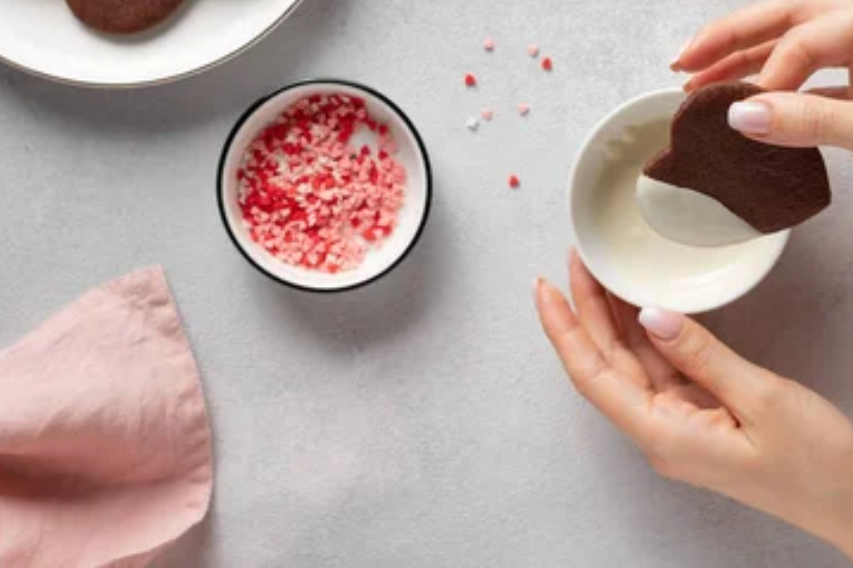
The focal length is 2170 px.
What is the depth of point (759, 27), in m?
0.750
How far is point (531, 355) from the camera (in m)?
0.811
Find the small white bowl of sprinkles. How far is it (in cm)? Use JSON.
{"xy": [324, 186], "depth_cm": 79.1}
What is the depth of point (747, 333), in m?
0.811
